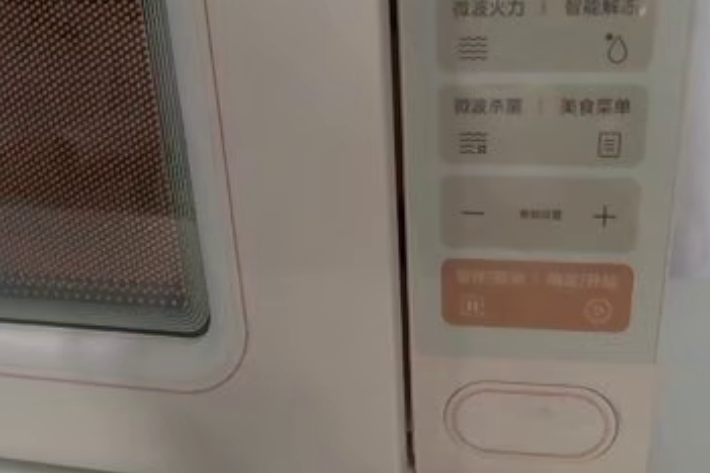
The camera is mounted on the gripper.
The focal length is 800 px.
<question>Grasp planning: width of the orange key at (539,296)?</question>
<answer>2.2cm</answer>
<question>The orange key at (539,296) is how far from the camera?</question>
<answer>24.8cm</answer>
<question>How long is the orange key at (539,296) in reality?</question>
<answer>5.9cm</answer>
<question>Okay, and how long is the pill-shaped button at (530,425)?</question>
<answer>5.7cm</answer>
